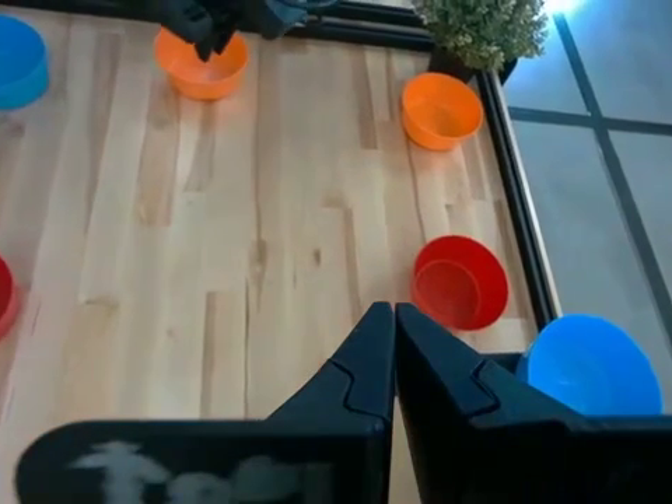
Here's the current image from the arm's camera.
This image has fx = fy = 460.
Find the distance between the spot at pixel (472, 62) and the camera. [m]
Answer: Approx. 0.601 meters
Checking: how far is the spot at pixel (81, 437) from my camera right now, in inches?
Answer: Approx. 1.4 inches
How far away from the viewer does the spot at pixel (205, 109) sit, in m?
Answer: Approx. 0.626 meters
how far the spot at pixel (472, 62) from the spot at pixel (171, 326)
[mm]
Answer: Approx. 501 millimeters
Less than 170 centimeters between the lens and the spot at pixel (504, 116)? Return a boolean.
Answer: True
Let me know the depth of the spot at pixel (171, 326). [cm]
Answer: Approx. 50.4 centimeters
